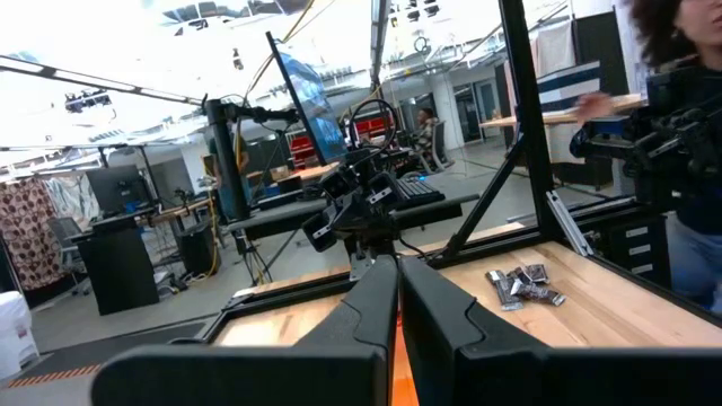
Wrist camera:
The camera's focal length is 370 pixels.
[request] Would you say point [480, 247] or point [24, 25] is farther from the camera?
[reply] Point [24, 25]
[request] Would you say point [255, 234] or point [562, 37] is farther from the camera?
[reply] Point [562, 37]
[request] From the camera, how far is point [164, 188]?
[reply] 4.83 m
